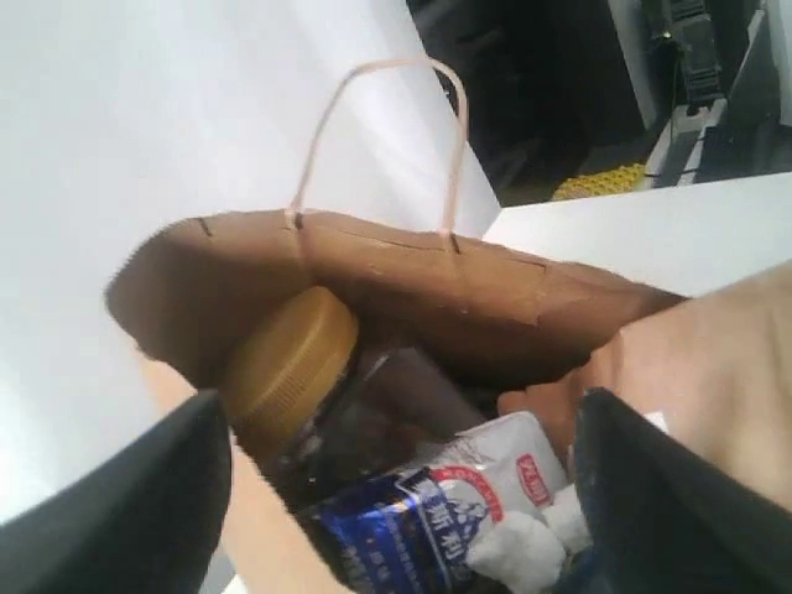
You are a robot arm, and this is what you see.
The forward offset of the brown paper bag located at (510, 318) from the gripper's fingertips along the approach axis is 14.0 cm.
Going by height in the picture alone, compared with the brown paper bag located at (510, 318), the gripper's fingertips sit lower.
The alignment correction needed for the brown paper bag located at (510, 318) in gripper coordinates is 4.8 cm to the right and 4.2 cm down.
